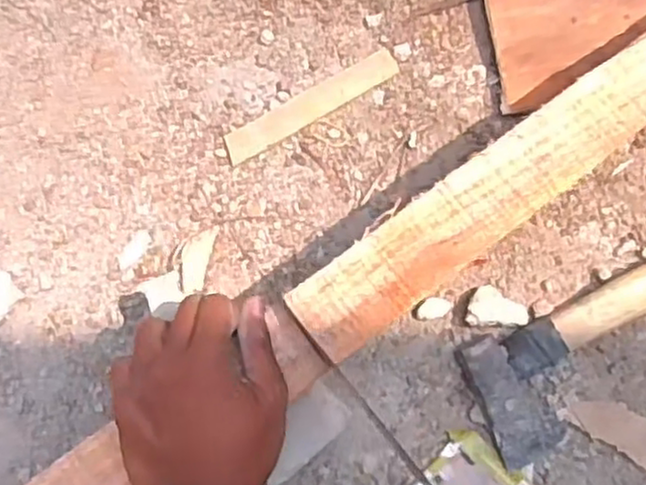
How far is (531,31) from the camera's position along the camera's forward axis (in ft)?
2.007

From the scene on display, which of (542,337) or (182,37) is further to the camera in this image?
(182,37)

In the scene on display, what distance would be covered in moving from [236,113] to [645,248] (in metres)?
0.364

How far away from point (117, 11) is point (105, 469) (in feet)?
1.299

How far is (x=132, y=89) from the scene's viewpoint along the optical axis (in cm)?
61.9

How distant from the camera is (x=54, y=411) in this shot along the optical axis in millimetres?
555

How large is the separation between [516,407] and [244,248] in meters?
0.248

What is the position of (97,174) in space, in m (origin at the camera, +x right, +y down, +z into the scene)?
(-0.189, -0.057, 0.600)

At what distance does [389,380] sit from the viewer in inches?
22.48

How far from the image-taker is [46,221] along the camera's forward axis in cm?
58.7

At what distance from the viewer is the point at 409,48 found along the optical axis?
0.632 meters

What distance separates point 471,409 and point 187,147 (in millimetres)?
319

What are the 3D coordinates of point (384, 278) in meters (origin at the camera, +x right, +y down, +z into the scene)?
(0.040, 0.024, 0.472)

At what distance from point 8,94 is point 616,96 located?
0.489 m

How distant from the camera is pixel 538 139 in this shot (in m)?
0.498

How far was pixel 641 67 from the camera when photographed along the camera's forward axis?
1.697 ft

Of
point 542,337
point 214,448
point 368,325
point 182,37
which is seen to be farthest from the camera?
point 182,37

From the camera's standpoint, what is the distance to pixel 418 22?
63.6 centimetres

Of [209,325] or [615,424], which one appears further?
[615,424]

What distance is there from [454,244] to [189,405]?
201 mm

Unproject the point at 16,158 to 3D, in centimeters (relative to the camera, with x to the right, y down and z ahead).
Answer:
(-25.7, -7.1, 59.9)

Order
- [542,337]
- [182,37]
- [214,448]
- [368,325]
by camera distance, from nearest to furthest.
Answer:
[214,448] < [368,325] < [542,337] < [182,37]

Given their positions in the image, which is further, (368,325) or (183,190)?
(183,190)
